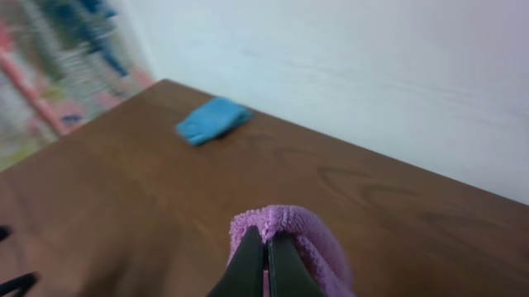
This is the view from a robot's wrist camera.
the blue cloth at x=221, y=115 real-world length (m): 0.16
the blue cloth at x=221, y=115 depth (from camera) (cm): 69
